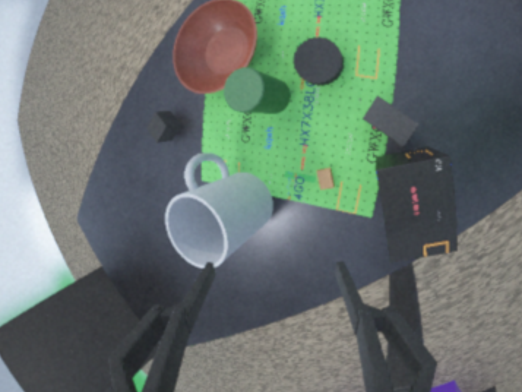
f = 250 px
The left/right gap between the gripper fingers and the cylinder measures 1.9 cm left.
The z-distance from the camera to the bowl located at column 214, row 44 is 30.0 cm.
To point right at the box located at column 417, row 204, I need to shift 11.6 cm right and 4.8 cm up.
In the gripper's frame, the cap sits relative to its pointing line, up or down, at 17.9 cm up.
With respect to the gripper tips, the lateral displacement of the bowl is 9.2 cm left.
The three-part move needed to put the fingertips on the block located at column 325, row 178 is 5.5 cm right, 4.4 cm up and 12.5 cm forward.
The displacement from the fingertips to the mug in the end-effector frame is 4.9 cm left, 2.7 cm up and 8.0 cm forward.
